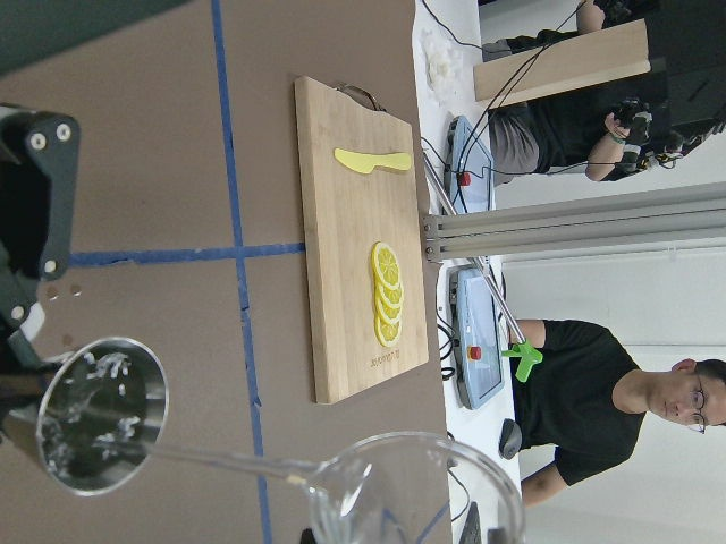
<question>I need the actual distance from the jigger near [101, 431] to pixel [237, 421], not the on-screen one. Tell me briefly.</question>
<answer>I get 26.7 centimetres.</answer>
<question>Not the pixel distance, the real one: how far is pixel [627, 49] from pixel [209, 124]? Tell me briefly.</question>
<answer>109.5 centimetres or so.</answer>
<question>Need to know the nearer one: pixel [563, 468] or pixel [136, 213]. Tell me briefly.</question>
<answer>Should be pixel [136, 213].</answer>
